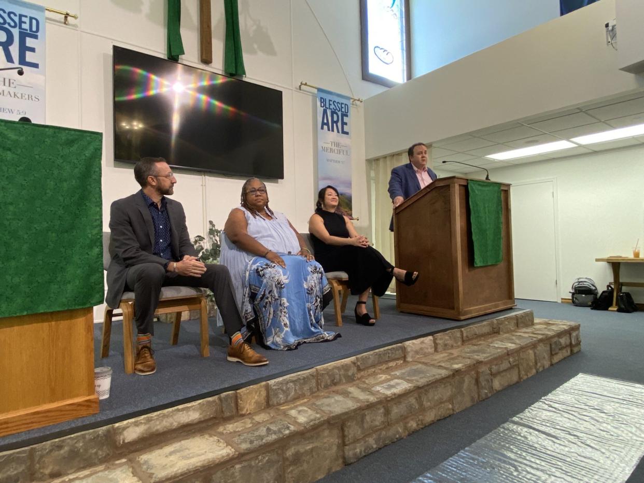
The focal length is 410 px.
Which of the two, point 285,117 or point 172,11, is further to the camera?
point 285,117

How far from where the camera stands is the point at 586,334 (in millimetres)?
3900

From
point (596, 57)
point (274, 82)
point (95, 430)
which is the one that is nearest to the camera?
point (95, 430)

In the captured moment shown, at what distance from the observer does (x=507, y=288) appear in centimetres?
336

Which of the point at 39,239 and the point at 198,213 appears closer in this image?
the point at 39,239

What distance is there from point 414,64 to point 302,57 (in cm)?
238

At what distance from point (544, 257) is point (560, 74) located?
3188 mm

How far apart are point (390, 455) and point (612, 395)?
4.80 ft

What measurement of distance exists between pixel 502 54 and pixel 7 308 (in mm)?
4816

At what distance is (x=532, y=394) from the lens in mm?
2404

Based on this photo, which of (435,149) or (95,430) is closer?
(95,430)

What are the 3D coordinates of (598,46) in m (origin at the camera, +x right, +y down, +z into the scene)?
(2.50, -1.77, 3.73)

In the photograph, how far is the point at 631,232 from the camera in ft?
17.9

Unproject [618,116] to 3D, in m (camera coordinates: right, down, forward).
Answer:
(3.06, -1.29, 4.26)

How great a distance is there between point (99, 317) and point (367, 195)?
12.4 feet

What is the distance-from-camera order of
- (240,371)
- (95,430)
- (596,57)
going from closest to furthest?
(95,430)
(240,371)
(596,57)

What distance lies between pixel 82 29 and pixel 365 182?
3774 mm

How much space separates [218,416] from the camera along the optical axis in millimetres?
1528

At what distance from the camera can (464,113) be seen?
4781 millimetres

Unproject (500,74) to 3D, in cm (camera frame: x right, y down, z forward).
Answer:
(192, -179, 444)

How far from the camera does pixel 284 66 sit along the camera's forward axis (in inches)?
202

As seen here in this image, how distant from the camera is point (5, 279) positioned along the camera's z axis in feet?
4.15

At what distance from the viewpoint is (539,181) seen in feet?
20.9
